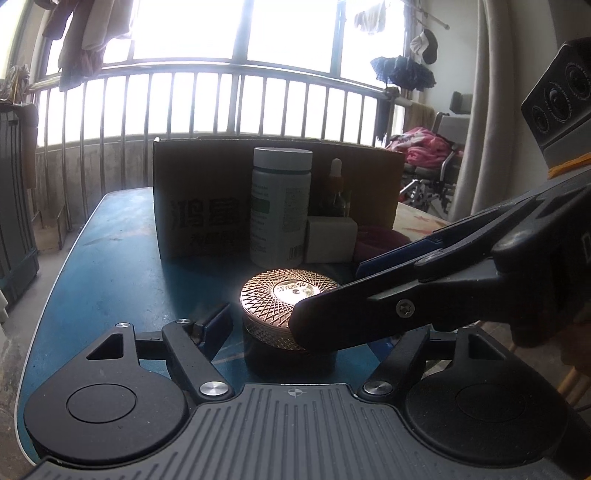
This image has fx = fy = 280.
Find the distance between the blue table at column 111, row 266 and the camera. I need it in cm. 19.7 cm
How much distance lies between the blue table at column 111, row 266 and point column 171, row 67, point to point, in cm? 161.5 cm
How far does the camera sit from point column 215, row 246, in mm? 253 mm
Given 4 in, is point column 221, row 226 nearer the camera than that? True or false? false
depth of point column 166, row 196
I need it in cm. 21.2 cm
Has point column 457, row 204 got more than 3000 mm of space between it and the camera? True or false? false
